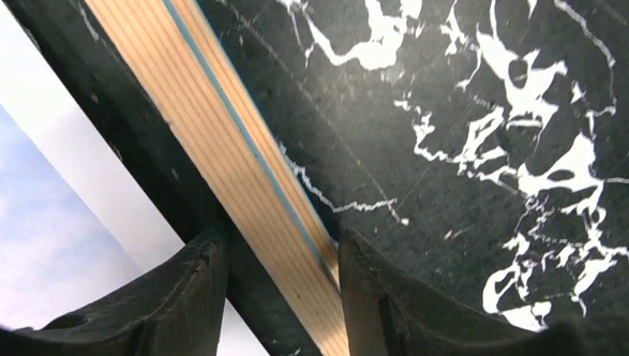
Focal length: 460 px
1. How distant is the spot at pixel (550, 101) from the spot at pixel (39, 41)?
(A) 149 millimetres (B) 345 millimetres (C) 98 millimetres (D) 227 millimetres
A
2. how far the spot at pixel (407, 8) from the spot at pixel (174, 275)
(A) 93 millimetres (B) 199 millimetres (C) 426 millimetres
A
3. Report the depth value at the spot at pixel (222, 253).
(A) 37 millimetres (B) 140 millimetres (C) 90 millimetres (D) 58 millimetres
B
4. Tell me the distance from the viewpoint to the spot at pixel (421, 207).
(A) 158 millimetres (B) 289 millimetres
A
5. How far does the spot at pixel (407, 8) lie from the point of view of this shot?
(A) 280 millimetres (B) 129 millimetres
B
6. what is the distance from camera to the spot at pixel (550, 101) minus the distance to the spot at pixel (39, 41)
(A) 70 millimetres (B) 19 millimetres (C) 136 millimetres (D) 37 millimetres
D
